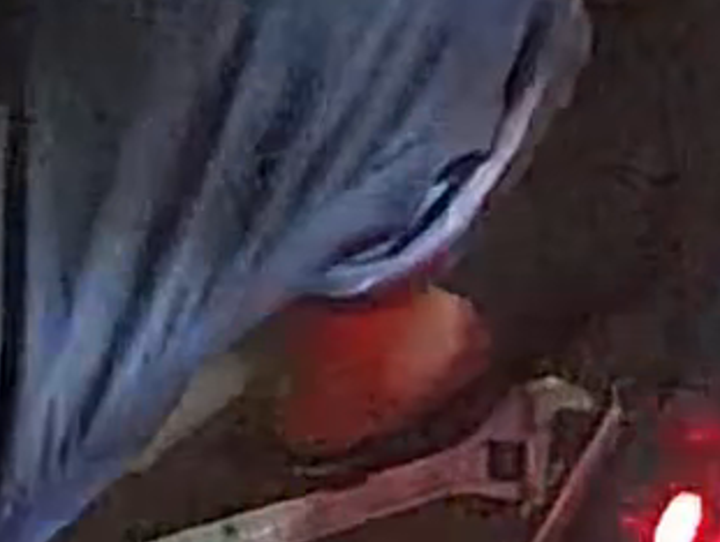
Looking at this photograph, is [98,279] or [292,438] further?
[292,438]

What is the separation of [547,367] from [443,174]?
0.482m

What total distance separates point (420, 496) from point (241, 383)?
5.11 inches

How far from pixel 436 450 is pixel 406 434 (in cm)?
2.1

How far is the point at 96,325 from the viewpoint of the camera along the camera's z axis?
0.471m

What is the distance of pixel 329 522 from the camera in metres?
0.955

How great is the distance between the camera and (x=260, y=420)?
0.965 meters

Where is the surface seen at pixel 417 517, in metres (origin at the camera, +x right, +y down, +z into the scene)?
(0.035, 0.151, 0.964)

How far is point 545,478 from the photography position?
94.7 centimetres

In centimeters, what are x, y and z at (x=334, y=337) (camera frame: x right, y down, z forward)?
(-1.6, 4.1, 96.9)

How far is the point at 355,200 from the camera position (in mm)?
490

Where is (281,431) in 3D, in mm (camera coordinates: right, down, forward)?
(-48, 99, 961)

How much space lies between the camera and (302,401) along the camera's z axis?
3.174ft

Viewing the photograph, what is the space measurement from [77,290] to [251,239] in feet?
0.182

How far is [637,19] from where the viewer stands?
3.567 feet

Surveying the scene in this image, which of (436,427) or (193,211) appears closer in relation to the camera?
(193,211)

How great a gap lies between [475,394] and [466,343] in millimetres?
32

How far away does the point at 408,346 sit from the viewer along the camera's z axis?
966 millimetres

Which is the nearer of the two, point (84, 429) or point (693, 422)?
point (84, 429)

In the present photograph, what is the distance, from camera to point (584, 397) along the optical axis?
0.963 metres
